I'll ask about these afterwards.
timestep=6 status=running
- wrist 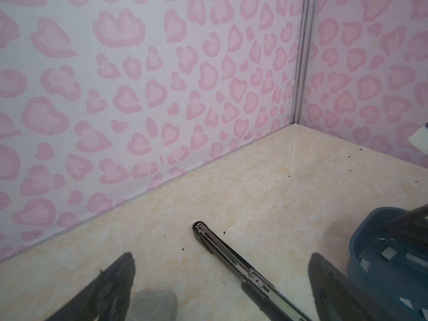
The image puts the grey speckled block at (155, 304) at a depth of 0.268 m.
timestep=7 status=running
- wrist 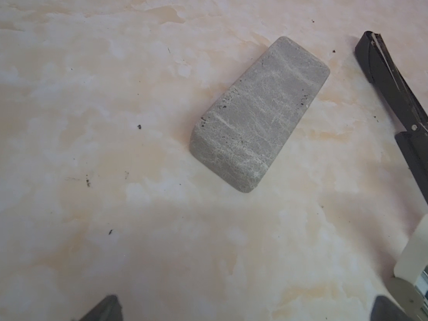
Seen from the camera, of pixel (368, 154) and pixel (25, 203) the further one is pixel (368, 154).
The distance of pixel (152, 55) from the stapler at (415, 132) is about 0.293 m.
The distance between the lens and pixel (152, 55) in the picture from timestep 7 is 0.273 m.
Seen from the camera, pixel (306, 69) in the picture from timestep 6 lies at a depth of 0.687 m.
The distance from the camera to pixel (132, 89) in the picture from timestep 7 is 0.249 m.
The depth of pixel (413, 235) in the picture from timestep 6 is 0.288 m.
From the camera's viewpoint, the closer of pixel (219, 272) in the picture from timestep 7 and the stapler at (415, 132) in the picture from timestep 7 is pixel (219, 272) in the picture from timestep 7.
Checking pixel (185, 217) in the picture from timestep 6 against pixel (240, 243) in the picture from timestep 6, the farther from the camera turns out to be pixel (185, 217) in the picture from timestep 6.
